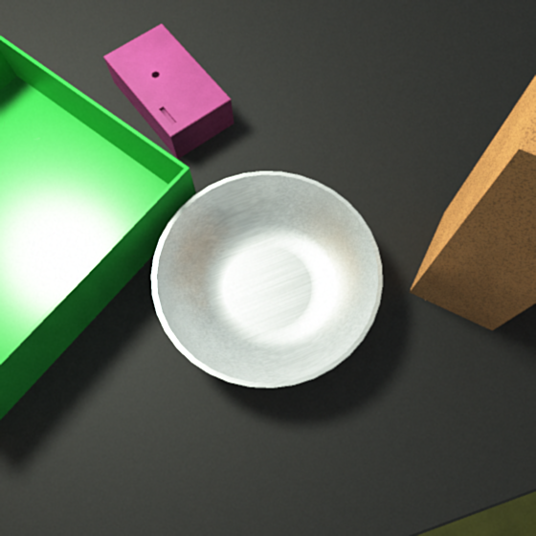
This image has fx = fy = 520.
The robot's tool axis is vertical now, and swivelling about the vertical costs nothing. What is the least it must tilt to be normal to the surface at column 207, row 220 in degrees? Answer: 48
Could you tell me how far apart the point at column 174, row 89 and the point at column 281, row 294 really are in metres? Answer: 0.191
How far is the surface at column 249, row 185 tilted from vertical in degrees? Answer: 30
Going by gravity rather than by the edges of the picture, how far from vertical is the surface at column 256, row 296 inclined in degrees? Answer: 90
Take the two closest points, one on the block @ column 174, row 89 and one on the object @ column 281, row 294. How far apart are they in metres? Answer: 0.059
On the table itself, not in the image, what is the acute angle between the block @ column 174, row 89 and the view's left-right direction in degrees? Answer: 52
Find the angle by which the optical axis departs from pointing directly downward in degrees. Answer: 21
